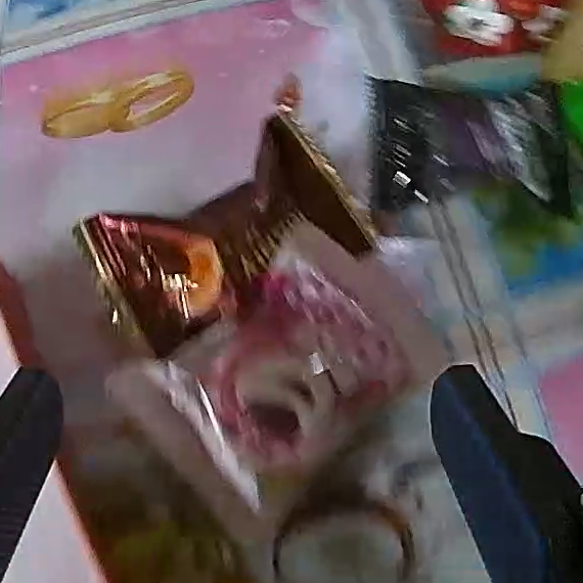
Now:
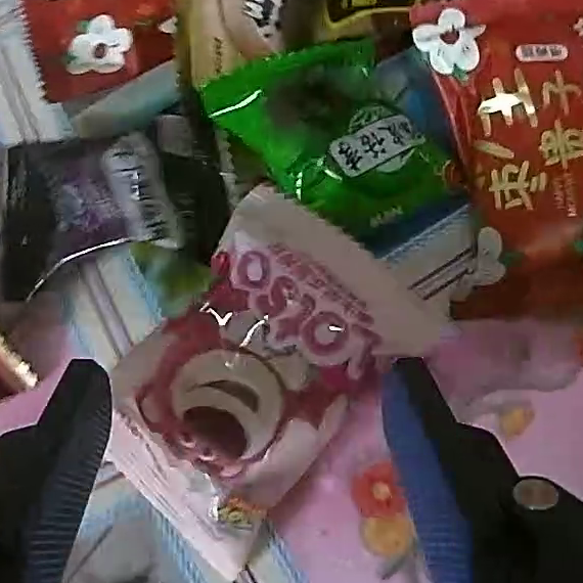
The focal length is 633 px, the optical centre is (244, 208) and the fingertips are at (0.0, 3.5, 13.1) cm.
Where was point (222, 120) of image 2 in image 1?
[571, 113]
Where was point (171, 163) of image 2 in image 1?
[541, 133]
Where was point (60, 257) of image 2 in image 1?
[436, 178]
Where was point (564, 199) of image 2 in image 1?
out of view
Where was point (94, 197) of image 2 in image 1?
[482, 141]
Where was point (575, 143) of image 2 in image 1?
out of view
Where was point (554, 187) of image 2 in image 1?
out of view
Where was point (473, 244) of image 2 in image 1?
out of view
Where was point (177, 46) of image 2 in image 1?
[546, 45]
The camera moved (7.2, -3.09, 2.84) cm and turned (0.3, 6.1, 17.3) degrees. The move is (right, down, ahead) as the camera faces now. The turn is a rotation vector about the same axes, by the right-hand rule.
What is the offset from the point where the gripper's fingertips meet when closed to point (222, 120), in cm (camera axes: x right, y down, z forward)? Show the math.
Same point in image 1: (571, 113)
Lens distortion: too large to triangulate
Depth by eye ≈ 14.8 cm
Right of the camera = (x − centre x) × depth / focal length = (222 − 244) × 14.8 / 633 = -0.5 cm
Down from the camera = (y − centre y) × depth / focal length = (120 − 208) × 14.8 / 633 = -2.1 cm
Offset = (right, down, depth) − fingertips = (-0.5, -2.1, 14.8) − (0.0, 3.5, 13.1) = (-0.5, -5.6, 1.7) cm
Between the fingers? no
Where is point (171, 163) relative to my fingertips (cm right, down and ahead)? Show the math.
Same point in image 1: (541, 133)
Lens distortion: too large to triangulate
Depth by eye ≈ 14.4 cm
Right of the camera = (x − centre x) × depth / focal length = (171 − 244) × 14.4 / 633 = -1.7 cm
Down from the camera = (y − centre y) × depth / focal length = (163 − 208) × 14.4 / 633 = -1.0 cm
Offset = (right, down, depth) − fingertips = (-1.7, -1.0, 14.4) − (0.0, 3.5, 13.1) = (-1.7, -4.5, 1.3) cm
Between the fingers? no
